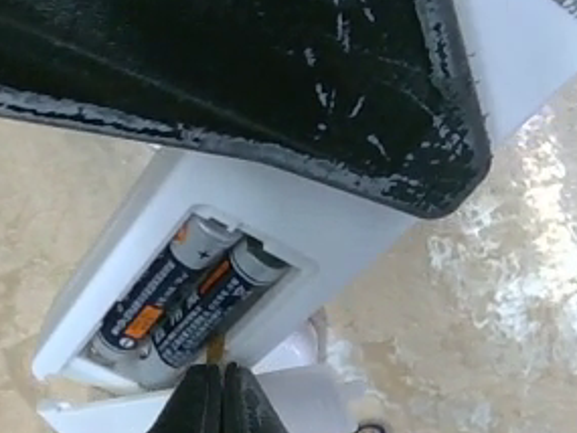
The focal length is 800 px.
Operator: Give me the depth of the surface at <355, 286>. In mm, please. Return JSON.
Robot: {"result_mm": 220}
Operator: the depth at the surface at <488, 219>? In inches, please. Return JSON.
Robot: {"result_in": 8.3}
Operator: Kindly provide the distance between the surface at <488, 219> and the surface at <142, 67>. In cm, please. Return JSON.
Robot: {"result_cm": 13.6}
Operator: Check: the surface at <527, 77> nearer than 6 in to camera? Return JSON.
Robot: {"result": true}
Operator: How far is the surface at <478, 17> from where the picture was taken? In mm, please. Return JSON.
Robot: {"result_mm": 99}
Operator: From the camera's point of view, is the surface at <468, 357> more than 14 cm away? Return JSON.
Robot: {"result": true}
